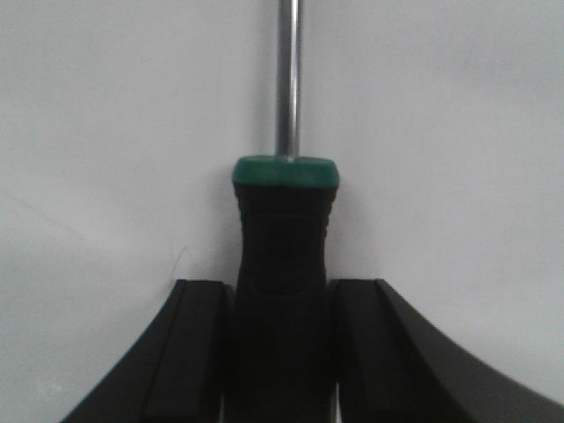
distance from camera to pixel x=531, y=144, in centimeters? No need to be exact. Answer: 12cm from the camera.
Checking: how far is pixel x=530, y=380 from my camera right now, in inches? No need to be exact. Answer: 5in from the camera.
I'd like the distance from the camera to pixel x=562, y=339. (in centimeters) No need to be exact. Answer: That's 14cm.
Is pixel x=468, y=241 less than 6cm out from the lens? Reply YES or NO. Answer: NO.
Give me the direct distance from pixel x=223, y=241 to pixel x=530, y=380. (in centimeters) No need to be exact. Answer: approx 9cm
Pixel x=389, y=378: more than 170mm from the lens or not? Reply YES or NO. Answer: NO.
